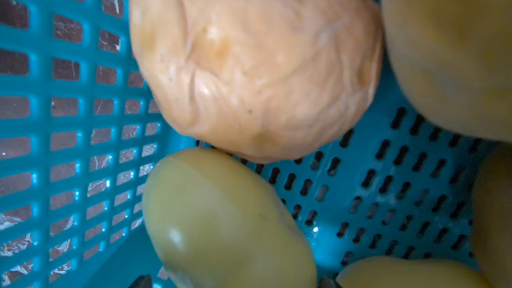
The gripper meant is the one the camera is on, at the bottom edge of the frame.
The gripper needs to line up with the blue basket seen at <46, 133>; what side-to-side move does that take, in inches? left 2.2
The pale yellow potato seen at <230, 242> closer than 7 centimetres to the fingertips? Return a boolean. true
